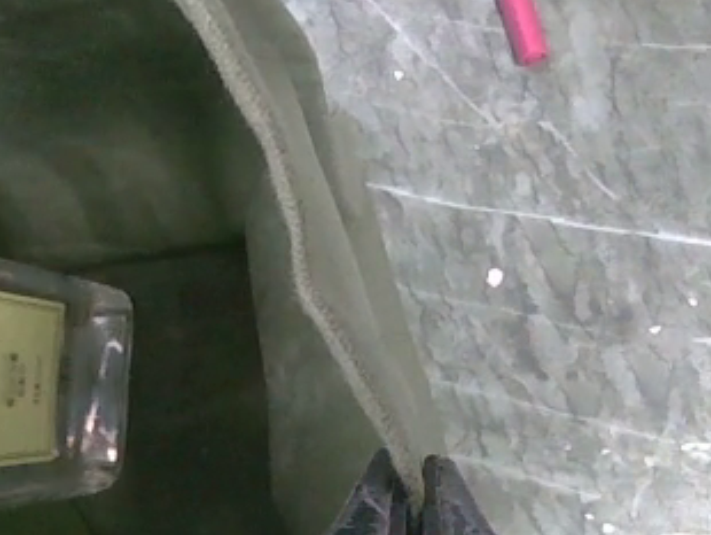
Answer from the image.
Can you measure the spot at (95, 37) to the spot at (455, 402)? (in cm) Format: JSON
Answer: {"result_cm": 20}
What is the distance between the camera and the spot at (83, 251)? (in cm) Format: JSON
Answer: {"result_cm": 39}
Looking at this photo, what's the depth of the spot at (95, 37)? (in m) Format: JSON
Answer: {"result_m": 0.27}
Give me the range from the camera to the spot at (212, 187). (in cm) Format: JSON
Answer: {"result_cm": 36}
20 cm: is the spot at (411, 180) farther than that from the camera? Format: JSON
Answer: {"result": true}
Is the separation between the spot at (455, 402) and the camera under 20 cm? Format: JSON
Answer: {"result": false}
